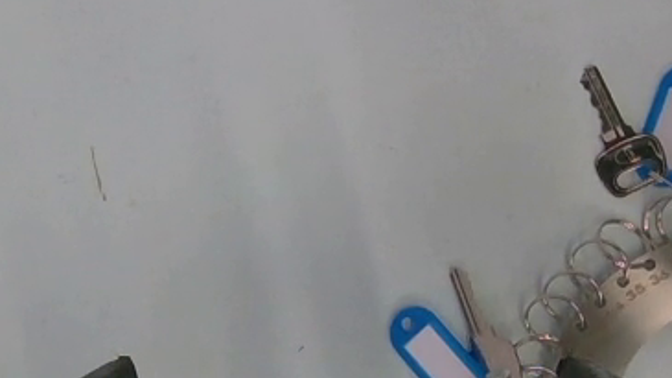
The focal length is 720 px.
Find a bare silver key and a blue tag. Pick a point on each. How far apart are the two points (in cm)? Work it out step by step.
Bare silver key: pixel (630, 152), depth ≈ 27.7 cm
Blue tag: pixel (450, 371), depth ≈ 29.0 cm
Offset across the image ≈ 11.0 cm
Depth offset = 29.0 - 27.7 = 1.3 cm
Distance = √(offset across the image² + depth offset²) = √(11.0² + 1.3²) = 11.1 cm
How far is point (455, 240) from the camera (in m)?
0.292
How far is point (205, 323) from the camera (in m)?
0.314
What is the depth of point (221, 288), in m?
0.313
